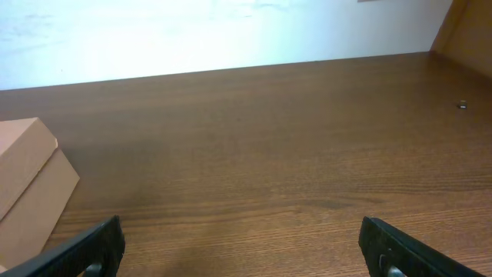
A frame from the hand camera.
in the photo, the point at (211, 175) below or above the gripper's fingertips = Above.
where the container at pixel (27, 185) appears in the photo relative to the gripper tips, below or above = Above.
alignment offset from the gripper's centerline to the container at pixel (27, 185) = Left by 215 millimeters, then down by 73 millimeters.
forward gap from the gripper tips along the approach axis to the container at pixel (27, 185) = 129 millimeters.
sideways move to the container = Left by 215 millimeters.
